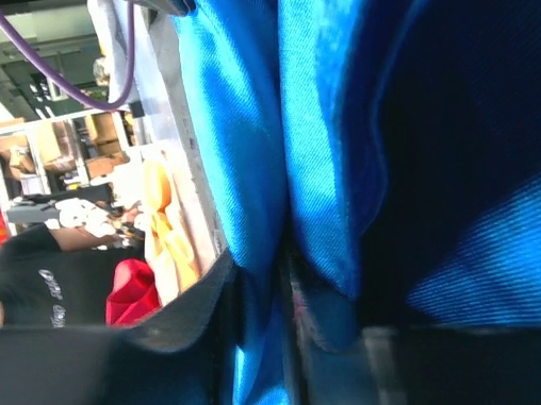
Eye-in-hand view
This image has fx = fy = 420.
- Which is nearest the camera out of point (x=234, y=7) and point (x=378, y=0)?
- Point (x=378, y=0).
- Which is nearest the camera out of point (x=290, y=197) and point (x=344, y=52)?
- Point (x=344, y=52).
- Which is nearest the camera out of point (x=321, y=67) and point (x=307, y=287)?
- Point (x=321, y=67).
